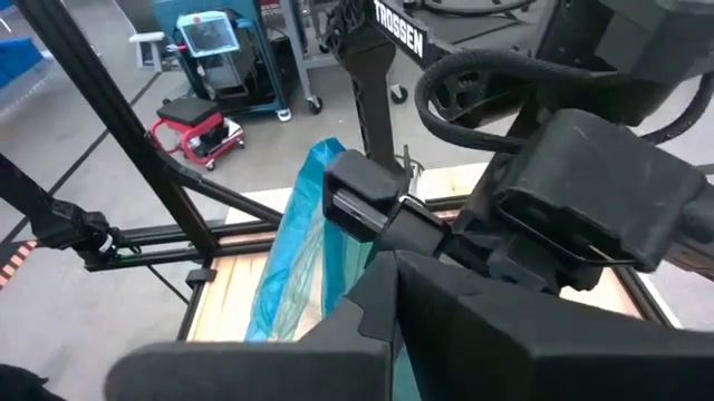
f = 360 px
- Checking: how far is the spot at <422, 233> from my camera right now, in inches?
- It's about 6.2 in away.
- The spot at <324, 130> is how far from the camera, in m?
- Looks like 2.402 m.
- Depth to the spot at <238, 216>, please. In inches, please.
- I'd estimate 32.0 in.
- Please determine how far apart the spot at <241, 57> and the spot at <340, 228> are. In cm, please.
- My estimate is 260.1 cm.
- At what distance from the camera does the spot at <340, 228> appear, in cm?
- Approximately 19.5 cm.
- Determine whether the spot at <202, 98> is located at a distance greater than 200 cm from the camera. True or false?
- true
